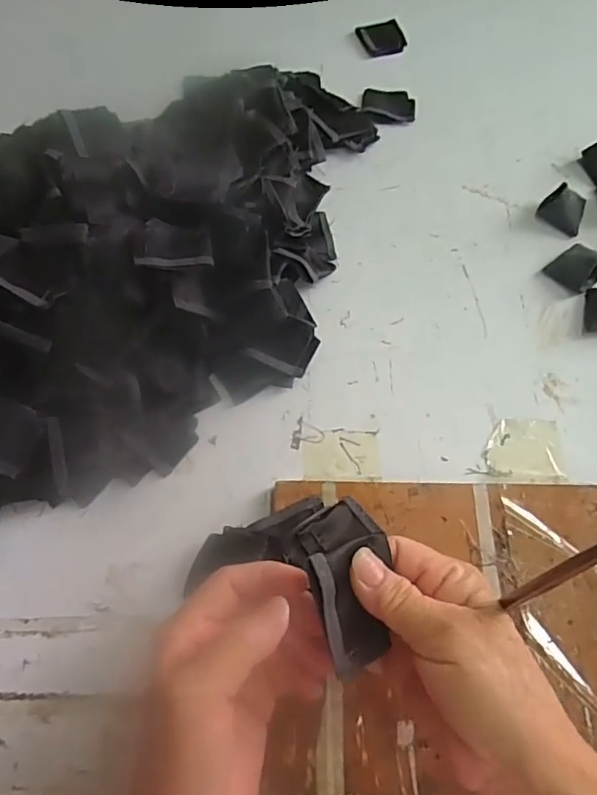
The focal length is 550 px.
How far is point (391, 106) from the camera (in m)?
0.56
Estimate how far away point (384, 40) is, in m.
0.61
